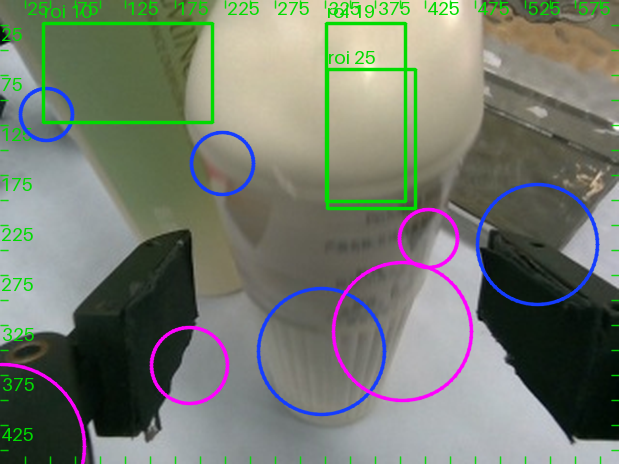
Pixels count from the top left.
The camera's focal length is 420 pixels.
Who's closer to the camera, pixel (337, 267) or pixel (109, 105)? pixel (337, 267)
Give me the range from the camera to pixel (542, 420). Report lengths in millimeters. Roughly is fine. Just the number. 196
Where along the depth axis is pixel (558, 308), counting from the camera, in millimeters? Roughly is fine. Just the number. 75
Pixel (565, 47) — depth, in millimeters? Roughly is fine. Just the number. 305
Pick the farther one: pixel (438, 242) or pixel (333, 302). pixel (438, 242)
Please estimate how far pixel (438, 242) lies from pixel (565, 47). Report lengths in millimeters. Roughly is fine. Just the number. 183
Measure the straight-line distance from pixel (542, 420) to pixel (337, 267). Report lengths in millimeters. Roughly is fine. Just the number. 163
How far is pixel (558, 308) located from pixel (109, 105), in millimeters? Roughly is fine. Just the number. 134
